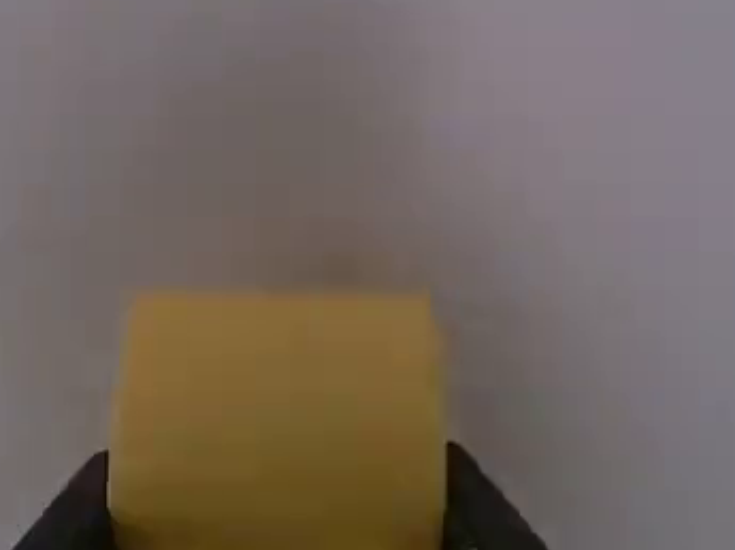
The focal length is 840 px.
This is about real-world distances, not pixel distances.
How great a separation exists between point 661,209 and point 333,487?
0.065 meters

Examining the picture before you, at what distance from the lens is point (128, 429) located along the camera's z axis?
0.268ft

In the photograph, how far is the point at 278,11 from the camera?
10.9 cm

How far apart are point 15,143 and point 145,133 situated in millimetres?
19

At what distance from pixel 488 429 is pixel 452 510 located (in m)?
0.047

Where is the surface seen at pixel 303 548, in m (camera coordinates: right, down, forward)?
(-0.006, 0.026, 0.081)

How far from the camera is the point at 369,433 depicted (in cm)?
8.4

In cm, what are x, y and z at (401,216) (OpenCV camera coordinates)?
(0.5, -0.8, 11.8)

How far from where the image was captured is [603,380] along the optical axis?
12.6 cm

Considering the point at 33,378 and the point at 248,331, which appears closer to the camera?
the point at 248,331

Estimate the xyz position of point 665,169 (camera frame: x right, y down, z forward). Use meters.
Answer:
(0.041, -0.015, 0.119)

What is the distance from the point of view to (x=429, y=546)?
83 millimetres

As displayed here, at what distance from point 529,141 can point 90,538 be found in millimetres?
76

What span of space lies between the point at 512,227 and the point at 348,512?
0.052 m

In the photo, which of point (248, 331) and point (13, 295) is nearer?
point (248, 331)

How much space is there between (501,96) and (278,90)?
1.20 inches

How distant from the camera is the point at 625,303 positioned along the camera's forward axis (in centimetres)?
12.3

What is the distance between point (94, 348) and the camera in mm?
120

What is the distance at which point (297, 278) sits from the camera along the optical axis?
0.119m

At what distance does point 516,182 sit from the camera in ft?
0.386

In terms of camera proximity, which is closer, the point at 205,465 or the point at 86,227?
the point at 205,465
